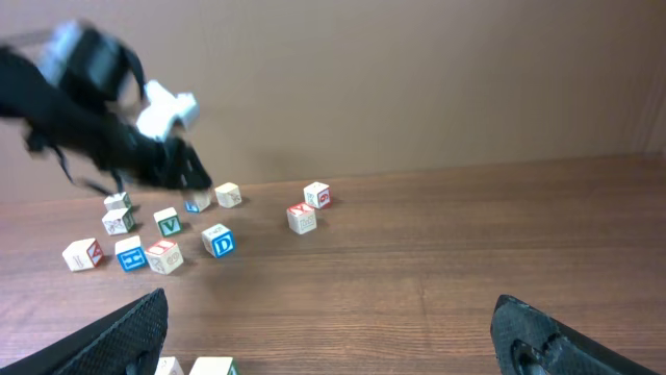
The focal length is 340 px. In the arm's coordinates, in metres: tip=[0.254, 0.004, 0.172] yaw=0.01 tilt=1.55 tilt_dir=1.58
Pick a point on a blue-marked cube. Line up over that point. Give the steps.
Blue-marked cube: pixel (215, 235)
Going straight down, the gripper lands: below the picture
Gap right in the picture: about -0.166 m
Gap up in the picture: about 0.295 m
Picture right, in the arm's axes = (cos(yaw), sin(yaw)) = (cos(0.01), sin(0.01)) = (1.000, 0.010)
Picture up, in the arm's axes = (-sin(yaw), cos(yaw)) = (-0.010, 1.000)
Move = gap right * picture right + gap up * picture up = -0.166 * (1.000, 0.010) + 0.295 * (-0.010, 1.000) = (-0.169, 0.293) m
New position = tip + move = (0.254, 0.004) + (-0.169, 0.293) = (0.085, 0.297) m
Distance to move = sqrt((-0.169)^2 + 0.293^2) = 0.338 m
Lined up to begin with (within 0.02 m)? 0.338 >= 0.02, so no
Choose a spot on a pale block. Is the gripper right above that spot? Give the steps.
Pale block: pixel (302, 217)
Going straight down, the gripper lands: below the picture
Gap right in the picture: about -0.057 m
Gap up in the picture: about 0.330 m
Picture right, in the arm's axes = (cos(yaw), sin(yaw)) = (cos(0.01), sin(0.01)) = (1.000, 0.010)
Picture up, in the arm's axes = (-sin(yaw), cos(yaw)) = (-0.010, 1.000)
Move = gap right * picture right + gap up * picture up = -0.057 * (1.000, 0.010) + 0.330 * (-0.010, 1.000) = (-0.060, 0.329) m
New position = tip + move = (0.254, 0.004) + (-0.060, 0.329) = (0.194, 0.333) m
Distance to move = sqrt((-0.060)^2 + 0.329^2) = 0.334 m
Lined up (within 0.02 m)? 0.334 >= 0.02, so no
